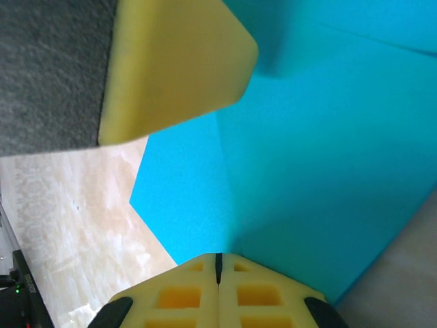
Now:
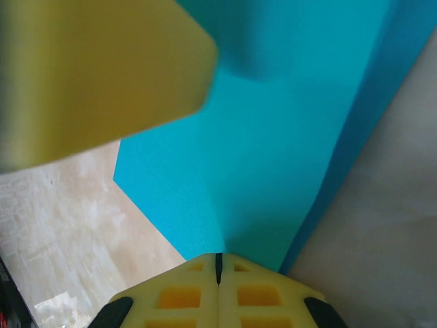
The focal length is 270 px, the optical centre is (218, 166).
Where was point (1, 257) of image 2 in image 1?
[30, 270]
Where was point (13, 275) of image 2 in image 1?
[40, 288]
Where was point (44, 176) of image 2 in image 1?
[71, 201]
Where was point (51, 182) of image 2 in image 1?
[77, 207]
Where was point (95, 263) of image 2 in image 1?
hidden
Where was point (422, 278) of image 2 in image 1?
out of view
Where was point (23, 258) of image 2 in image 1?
[49, 274]
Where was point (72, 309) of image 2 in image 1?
out of view
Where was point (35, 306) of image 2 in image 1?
[60, 323]
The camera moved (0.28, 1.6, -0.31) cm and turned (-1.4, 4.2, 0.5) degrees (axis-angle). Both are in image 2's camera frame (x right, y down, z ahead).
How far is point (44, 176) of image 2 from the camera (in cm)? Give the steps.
Same point in image 1: (71, 201)
Lens distortion: small
Without the rotation = (71, 201) rotated by (1.4, -4.2, -0.5) degrees = (45, 197)
Parallax in y = 197 - 176 = 21 px
Pixels from centre = 197 - 166 = 31 px
Depth = (focal length × move down - pixels from centre × move ahead) / parallax = (270 × 1.6 - 31 × (-0.31)) / 21 = (432 - (-9.61)) / 21 = 441.61 / 21 = 21.0 cm
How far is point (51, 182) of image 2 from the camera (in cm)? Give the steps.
Same point in image 1: (77, 207)
Lens distortion: small
Without the rotation = (77, 207) rotated by (1.4, -4.2, -0.5) degrees = (52, 203)
Parallax in y = 203 - 182 = 21 px
Pixels from centre = 203 - 166 = 37 px
Depth = (focal length × move down - pixels from centre × move ahead) / parallax = (270 × 1.6 - 37 × (-0.31)) / 21 = (432 - (-11.47)) / 21 = 443.47 / 21 = 21.1 cm
